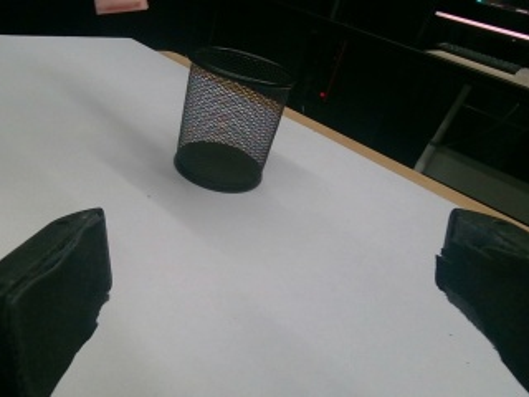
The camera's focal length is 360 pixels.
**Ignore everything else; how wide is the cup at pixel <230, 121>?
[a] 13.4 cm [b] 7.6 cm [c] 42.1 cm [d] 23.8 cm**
[b] 7.6 cm

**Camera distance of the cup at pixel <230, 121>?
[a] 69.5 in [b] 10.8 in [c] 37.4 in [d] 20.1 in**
[b] 10.8 in

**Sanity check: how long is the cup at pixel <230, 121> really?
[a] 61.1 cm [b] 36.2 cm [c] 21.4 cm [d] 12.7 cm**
[d] 12.7 cm

